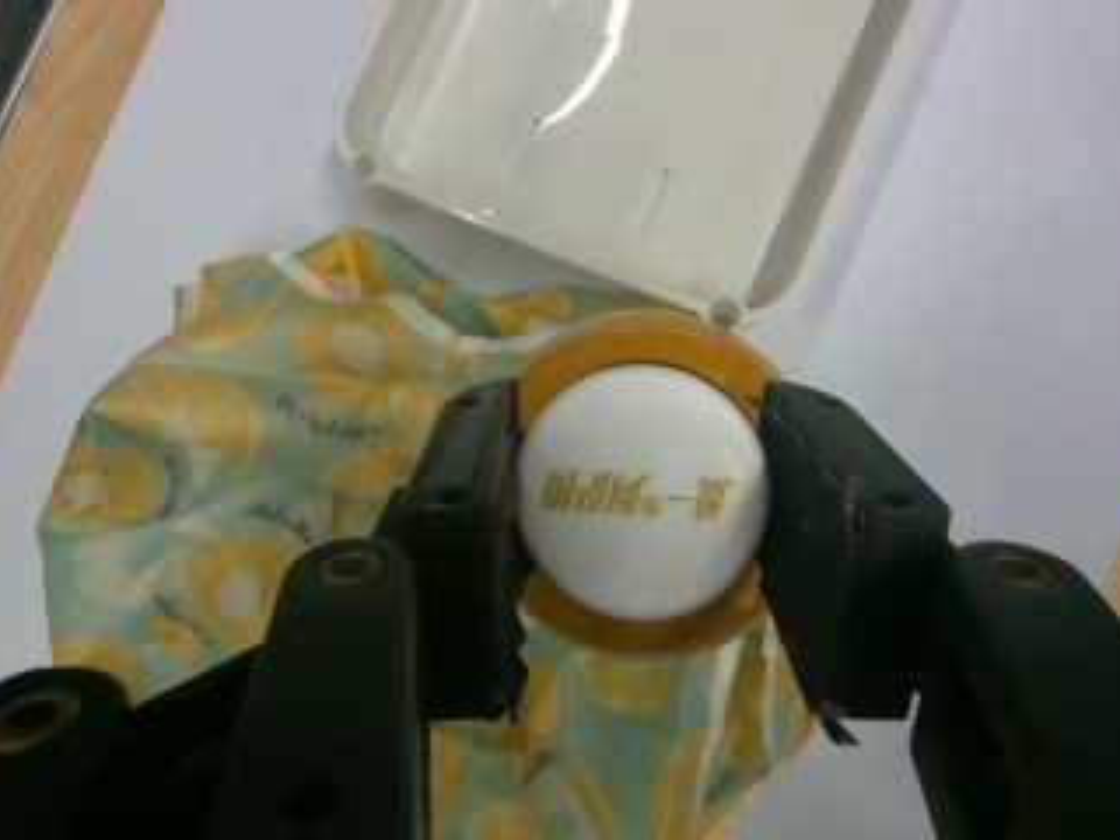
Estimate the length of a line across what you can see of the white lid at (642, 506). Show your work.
Real span ≈ 3.2 cm
Endpoints: (642, 365), (642, 617)
Apparent span = 617 - 365 = 252 px
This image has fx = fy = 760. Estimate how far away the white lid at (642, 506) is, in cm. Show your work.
Distance from the camera = focal length · real span / apparent span = 760 · 3.2 / 252 = 9.7 cm
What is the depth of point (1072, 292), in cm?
31.5
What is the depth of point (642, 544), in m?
0.10
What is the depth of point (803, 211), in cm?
32.9
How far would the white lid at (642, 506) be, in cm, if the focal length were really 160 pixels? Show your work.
Distance from the camera = focal length · real span / apparent span = 160 · 3.2 / 252 = 2.0 cm
